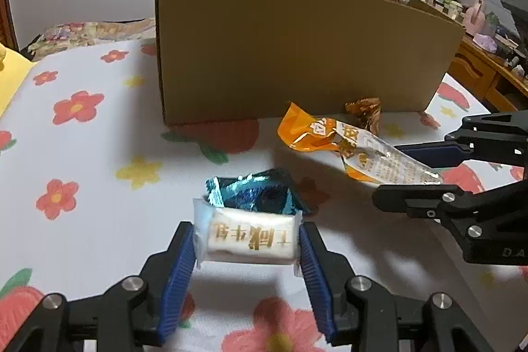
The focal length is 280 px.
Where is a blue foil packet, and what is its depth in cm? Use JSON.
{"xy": [252, 195], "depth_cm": 16.9}
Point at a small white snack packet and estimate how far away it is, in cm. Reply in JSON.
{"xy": [250, 237], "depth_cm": 11.4}
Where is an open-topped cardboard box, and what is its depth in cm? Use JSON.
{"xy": [298, 55], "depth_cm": 20.0}
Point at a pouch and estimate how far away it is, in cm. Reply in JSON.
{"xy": [348, 146], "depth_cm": 15.9}
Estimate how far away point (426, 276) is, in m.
0.150
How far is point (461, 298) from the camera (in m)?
0.137
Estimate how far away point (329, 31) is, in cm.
18.9
